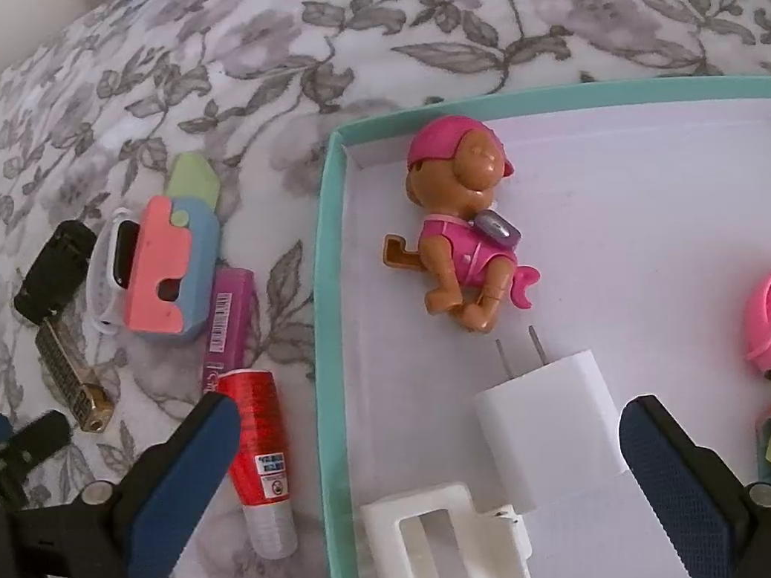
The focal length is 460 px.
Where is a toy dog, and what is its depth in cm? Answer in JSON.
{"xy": [457, 163], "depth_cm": 15.3}
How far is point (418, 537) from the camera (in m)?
0.12
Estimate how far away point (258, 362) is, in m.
0.18
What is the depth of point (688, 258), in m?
0.16
